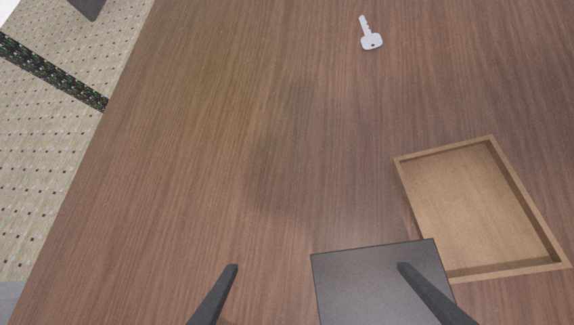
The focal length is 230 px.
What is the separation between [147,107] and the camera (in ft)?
1.052

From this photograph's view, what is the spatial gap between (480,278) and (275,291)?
0.481 feet

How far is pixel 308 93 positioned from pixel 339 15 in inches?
4.65

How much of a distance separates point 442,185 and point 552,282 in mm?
85

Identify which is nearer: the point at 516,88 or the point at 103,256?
the point at 516,88

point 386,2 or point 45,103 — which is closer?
point 386,2

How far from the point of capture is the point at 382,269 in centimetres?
13.0

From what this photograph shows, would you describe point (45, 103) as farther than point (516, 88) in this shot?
Yes

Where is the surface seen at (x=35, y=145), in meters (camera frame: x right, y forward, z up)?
(-2.005, 1.833, 0.132)

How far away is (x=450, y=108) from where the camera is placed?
0.208 m

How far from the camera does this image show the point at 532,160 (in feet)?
0.581

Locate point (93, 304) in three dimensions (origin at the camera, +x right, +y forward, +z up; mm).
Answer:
(-198, 234, -145)

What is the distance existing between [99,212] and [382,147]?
329mm

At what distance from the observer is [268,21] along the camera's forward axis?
31.8 cm

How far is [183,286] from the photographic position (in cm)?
21.6

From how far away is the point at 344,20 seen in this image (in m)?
0.280

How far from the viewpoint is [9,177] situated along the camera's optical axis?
5.818 feet
